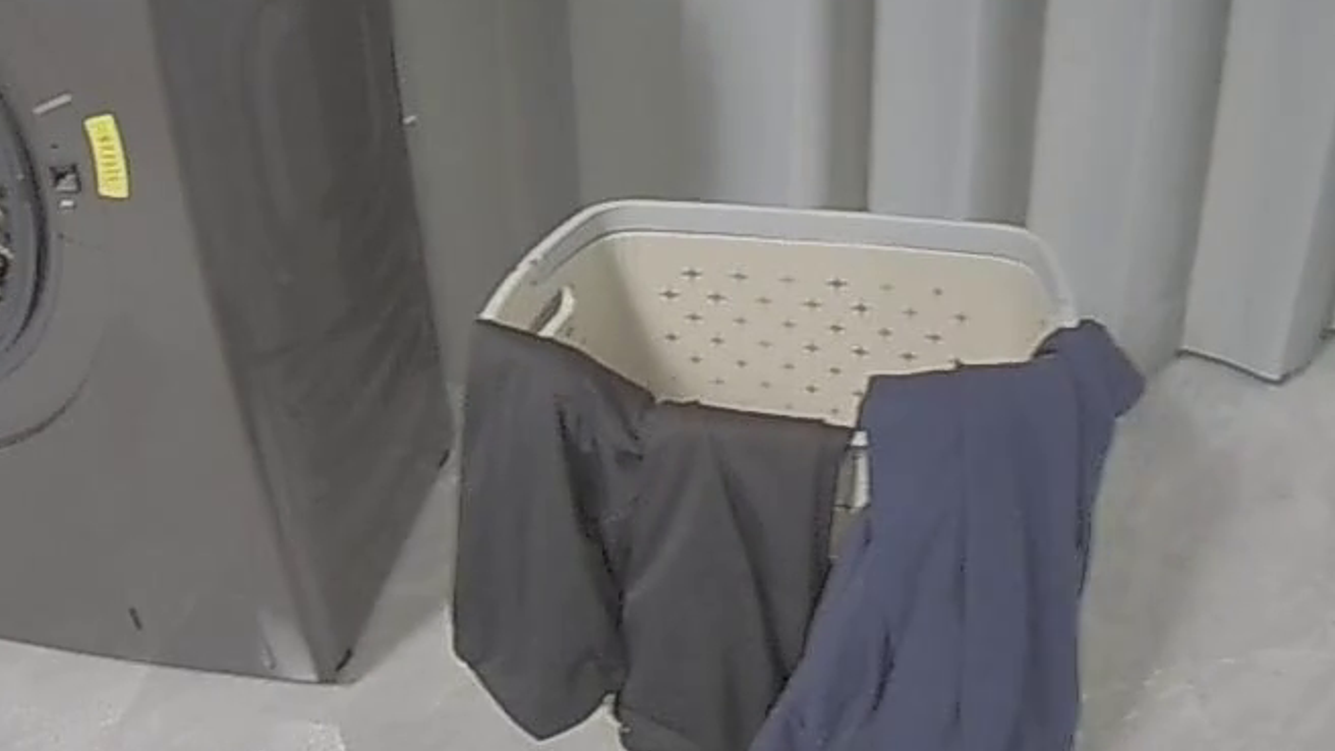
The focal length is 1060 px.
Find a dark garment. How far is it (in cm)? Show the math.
Position in the image: (644, 544)
Edges: (459, 522), (809, 629)
Size in pixels = √((809 - 459)² + (629 - 522)²) = 366 px
Real size ≈ 23.5 cm
Depth = focal length × real size / size in pixels = 1060 × 23.5 / 366 = 68.1 cm
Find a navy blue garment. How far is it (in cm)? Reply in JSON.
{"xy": [943, 674], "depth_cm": 60.5}
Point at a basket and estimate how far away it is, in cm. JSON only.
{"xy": [739, 306], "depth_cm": 87.3}
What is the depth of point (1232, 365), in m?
1.229
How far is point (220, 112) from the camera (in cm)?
65.9
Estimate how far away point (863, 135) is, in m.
1.145
